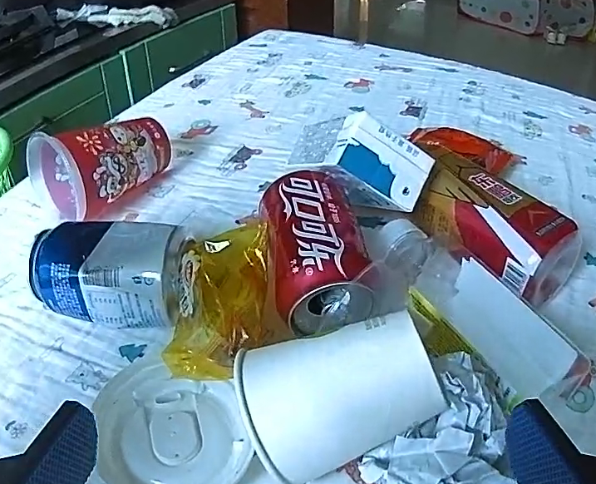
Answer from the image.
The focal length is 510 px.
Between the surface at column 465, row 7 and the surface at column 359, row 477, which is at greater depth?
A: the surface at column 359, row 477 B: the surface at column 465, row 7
B
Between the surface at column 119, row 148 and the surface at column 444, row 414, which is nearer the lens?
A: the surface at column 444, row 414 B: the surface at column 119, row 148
A
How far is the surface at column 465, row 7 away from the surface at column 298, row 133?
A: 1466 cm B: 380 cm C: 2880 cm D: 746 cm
B
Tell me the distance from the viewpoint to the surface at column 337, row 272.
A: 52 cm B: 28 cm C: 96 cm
B
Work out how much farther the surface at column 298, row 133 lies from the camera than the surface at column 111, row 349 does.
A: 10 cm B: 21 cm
B
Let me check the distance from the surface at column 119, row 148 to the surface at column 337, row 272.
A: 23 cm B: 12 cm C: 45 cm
A
